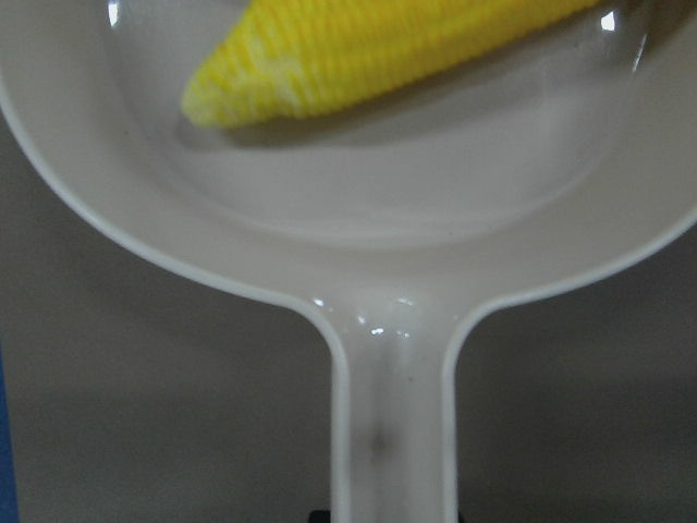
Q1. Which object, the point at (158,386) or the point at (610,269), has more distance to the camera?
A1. The point at (158,386)

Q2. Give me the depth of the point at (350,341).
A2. 15.1 cm

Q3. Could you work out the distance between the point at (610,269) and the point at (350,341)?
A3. 7.8 cm

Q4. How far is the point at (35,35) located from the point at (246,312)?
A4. 11.5 cm

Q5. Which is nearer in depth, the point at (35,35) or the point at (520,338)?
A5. The point at (35,35)

